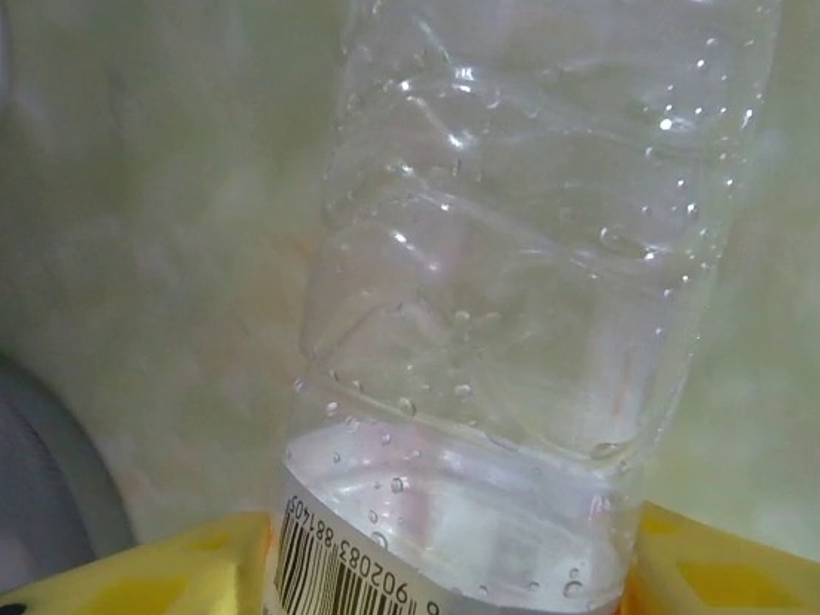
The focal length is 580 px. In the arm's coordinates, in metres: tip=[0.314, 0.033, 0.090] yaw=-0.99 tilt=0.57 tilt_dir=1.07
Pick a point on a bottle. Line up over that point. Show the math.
Bottle: at (548, 106)
Where the gripper would land: (429, 533)
Offset right in the picture ≈ 0.017 m
Offset up in the picture ≈ 0.094 m
Picture right, in the arm's axes = (cos(yaw), sin(yaw)) = (cos(-0.99), sin(-0.99)) = (0.549, -0.836)
Picture up, in the arm's axes = (-sin(yaw), cos(yaw)) = (0.836, 0.549)
Move = offset right × picture right + offset up × picture up = 0.017 × (0.549, -0.836) + 0.094 × (0.836, 0.549) = (0.088, 0.037) m
Goal = tip + move = (0.314, 0.033) + (0.088, 0.037) = (0.402, 0.070) m
Length of the move = √(0.088² + 0.037²) = 0.095 m
Lined up before the move (within 0.02 m)? 0.095 ≥ 0.02, so no
